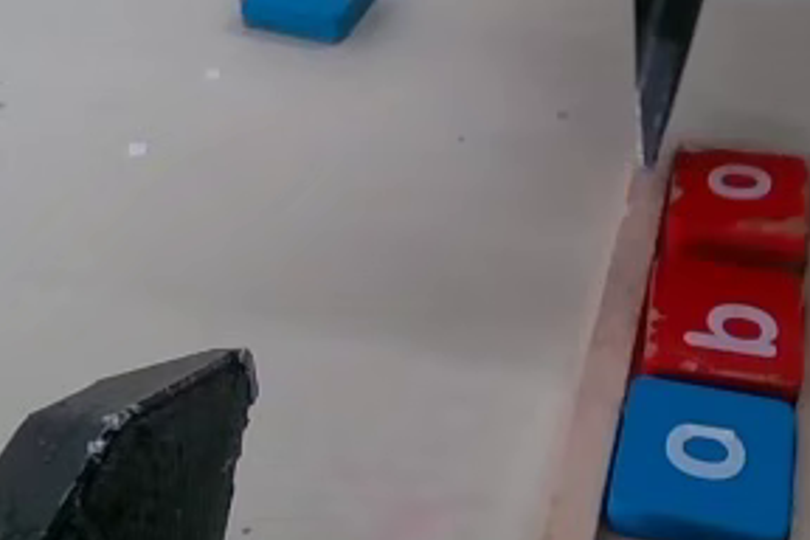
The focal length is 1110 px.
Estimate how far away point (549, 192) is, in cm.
26.6
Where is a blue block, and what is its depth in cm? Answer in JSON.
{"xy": [707, 459], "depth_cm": 19.7}
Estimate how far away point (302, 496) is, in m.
0.20
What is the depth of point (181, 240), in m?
0.24
